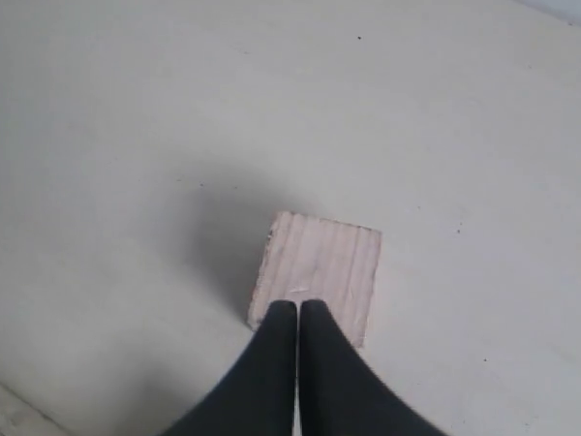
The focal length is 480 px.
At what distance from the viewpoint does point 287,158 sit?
0.268 m

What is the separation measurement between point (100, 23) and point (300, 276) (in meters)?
0.217

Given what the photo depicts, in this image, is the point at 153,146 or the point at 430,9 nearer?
the point at 153,146

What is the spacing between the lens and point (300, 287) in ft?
0.626

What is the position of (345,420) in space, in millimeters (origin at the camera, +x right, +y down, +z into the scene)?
(8, 29, 70)

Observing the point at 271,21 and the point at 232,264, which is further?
the point at 271,21

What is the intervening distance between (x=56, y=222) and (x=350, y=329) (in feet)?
0.543

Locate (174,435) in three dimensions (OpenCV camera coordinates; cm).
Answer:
(-1.5, 2.9, 6.6)

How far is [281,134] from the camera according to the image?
273 millimetres

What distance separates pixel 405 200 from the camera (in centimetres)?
26.0

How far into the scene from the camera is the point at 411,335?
0.779ft

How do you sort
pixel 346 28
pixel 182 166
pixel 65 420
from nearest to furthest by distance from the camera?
pixel 65 420 → pixel 182 166 → pixel 346 28

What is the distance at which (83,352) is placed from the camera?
0.763ft

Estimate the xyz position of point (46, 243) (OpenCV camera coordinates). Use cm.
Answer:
(-12.5, 1.3, 25.0)

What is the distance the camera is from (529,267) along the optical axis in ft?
0.822

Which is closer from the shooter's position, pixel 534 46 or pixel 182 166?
pixel 182 166

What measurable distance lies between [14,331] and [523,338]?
24.8 cm

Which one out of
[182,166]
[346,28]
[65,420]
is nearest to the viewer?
[65,420]

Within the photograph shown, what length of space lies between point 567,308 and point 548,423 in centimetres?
5.7

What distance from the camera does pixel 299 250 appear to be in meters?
0.196

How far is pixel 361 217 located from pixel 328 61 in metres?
0.103

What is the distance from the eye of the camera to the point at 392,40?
297mm

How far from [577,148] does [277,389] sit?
0.882ft
